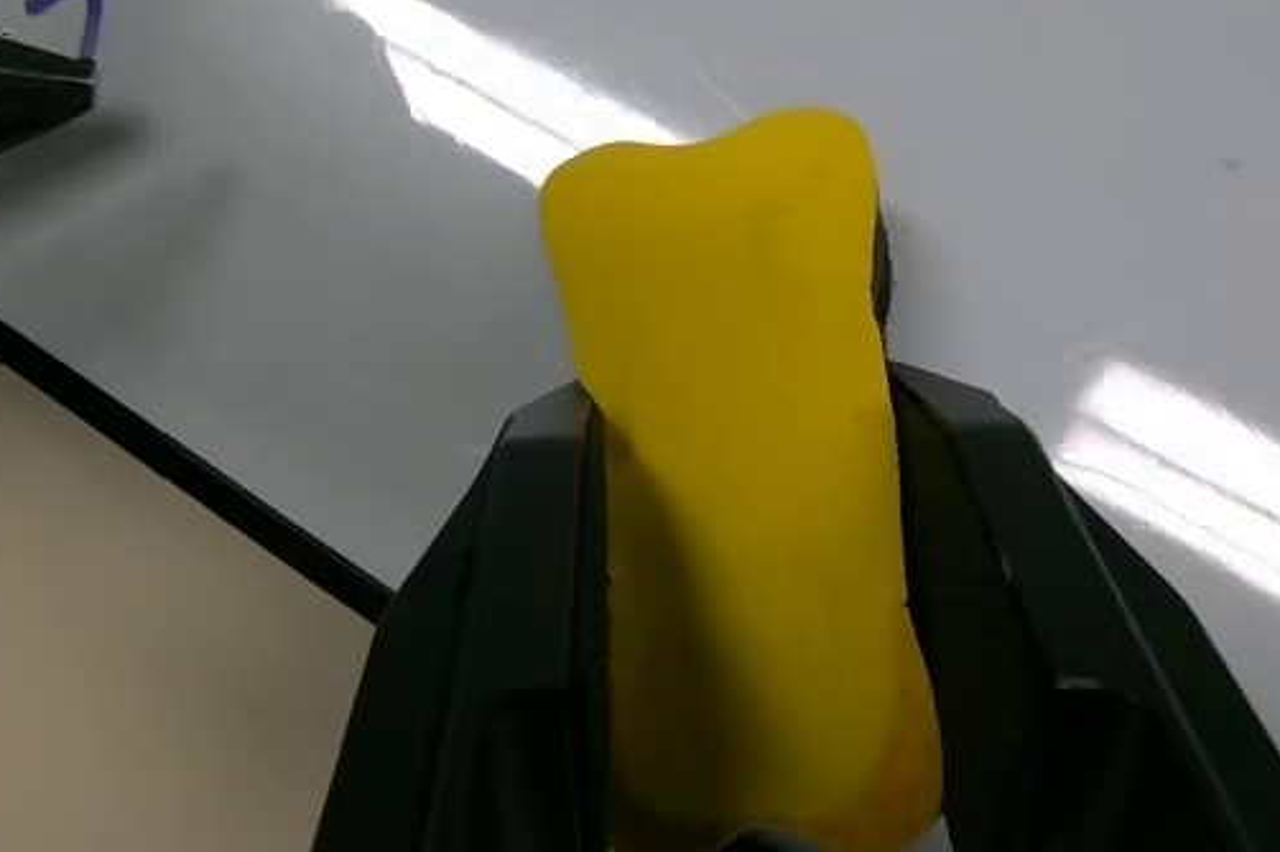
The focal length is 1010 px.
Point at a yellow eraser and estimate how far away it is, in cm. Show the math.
Position in the image: (738, 478)
Edges: (703, 143), (780, 828)
Apparent size = √((780 - 703)² + (828 - 143)²) = 689 px
True size ≈ 6.3 cm
Distance = focal length · true size / apparent size = 1010 · 6.3 / 689 = 9.2 cm
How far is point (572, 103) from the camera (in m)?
0.12
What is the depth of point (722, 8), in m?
0.12
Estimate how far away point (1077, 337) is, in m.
0.11
